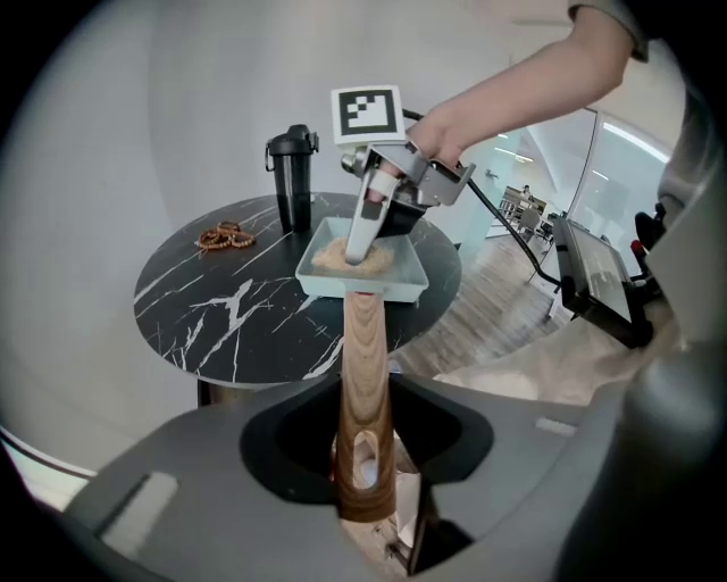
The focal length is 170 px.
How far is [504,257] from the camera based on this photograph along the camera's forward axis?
2.158 meters

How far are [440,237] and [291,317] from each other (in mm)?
393

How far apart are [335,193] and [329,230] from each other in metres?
0.428

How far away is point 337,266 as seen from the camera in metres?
0.215

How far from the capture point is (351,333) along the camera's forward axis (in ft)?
0.388

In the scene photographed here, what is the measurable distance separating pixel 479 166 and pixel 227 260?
183.0cm

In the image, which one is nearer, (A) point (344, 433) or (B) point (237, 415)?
(B) point (237, 415)

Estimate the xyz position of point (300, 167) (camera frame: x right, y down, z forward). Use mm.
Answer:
(-121, -239, 280)

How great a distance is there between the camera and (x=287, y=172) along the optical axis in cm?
27.8

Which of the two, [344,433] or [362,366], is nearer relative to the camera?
[344,433]

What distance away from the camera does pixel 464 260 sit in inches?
74.12

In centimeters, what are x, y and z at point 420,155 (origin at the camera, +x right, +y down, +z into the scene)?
(5.3, -12.5, 13.0)

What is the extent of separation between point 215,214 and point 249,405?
0.681 metres

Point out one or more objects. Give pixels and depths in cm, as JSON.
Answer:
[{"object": "round black marble table", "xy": [228, 308], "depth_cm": 18.7}]

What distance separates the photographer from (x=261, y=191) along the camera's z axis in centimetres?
71.1

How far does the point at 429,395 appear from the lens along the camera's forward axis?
0.064 meters

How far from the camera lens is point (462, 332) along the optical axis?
3.694 ft

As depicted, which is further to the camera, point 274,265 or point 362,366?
point 274,265
